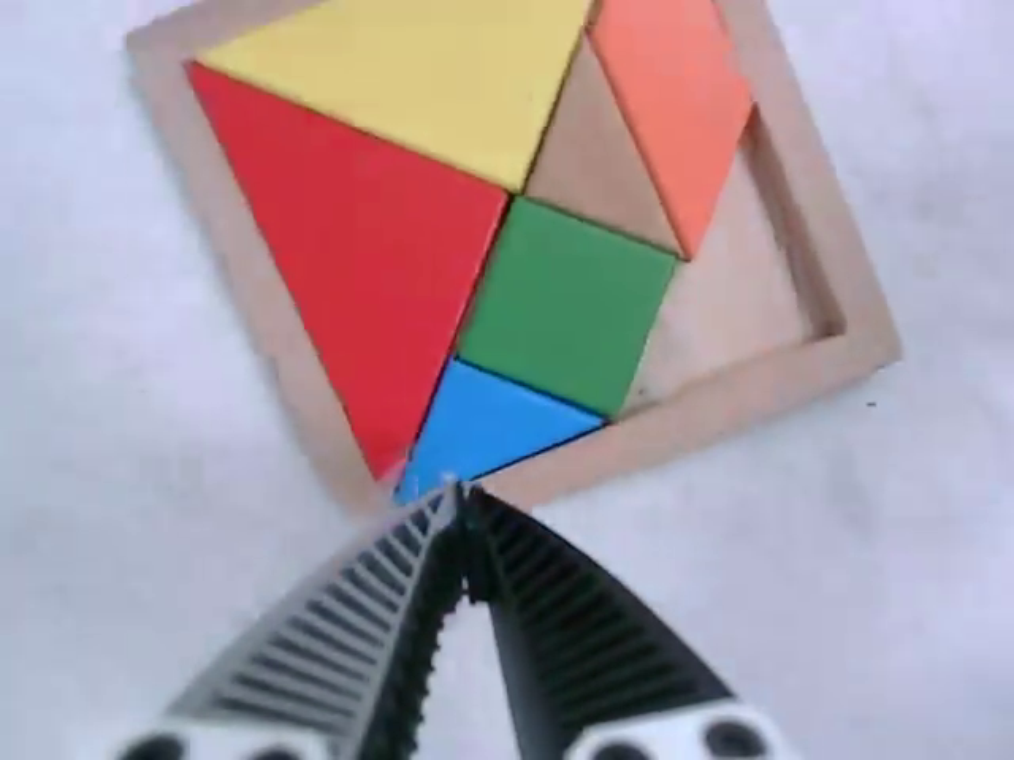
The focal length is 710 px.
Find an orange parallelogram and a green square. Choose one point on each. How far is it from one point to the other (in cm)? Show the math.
Orange parallelogram: pixel (674, 95), depth ≈ 14.2 cm
Green square: pixel (571, 303), depth ≈ 14.6 cm
Gap across the image ≈ 4.5 cm
Depth gap = 14.6 - 14.2 = 0.4 cm
Total distance = sqrt(gap across the image^2 + depth gap^2) = sqrt(4.5^2 + 0.4^2) = 4.5 cm
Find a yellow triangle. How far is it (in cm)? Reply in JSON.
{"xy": [414, 72], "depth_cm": 14.2}
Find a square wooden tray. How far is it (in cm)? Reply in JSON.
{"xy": [761, 398], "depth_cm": 14.9}
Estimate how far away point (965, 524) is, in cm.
15.8
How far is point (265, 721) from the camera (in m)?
0.078
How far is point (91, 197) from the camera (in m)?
0.155
